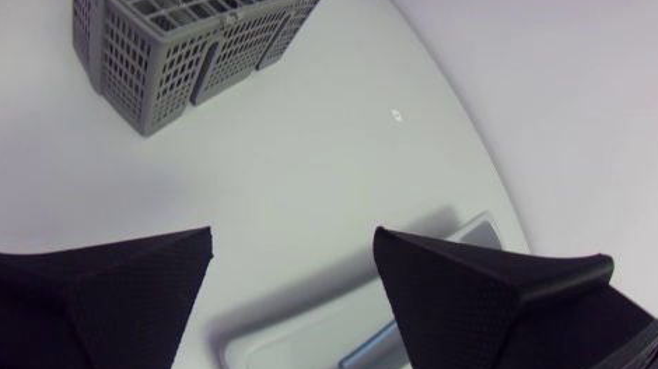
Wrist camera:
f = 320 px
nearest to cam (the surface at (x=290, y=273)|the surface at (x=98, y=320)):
surface at (x=98, y=320)
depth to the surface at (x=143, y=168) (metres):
0.229
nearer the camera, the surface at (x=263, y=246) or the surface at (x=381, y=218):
surface at (x=263, y=246)
